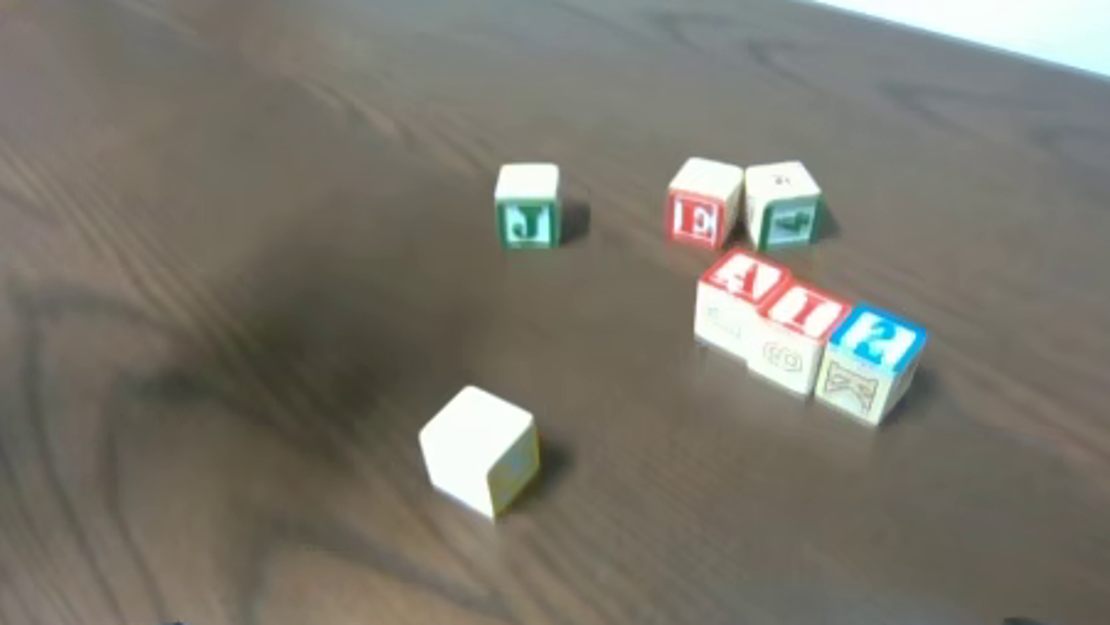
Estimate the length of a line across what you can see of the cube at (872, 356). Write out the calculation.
Real span ~ 4.2 cm
Opposite edges: (846, 413), (891, 315)
Span in the image = sqrt((891 - 846)**2 + (413 - 315)**2) = 108 px
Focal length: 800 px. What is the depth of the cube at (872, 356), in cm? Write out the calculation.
Depth = focal length * real span / span in the image = 800 * 4.2 / 108 = 31.1 cm
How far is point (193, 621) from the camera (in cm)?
26.9
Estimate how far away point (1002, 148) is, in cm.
46.2
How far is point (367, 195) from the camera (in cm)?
45.1
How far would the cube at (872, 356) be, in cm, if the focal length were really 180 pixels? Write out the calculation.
Depth = focal length * real span / span in the image = 180 * 4.2 / 108 = 7.0 cm
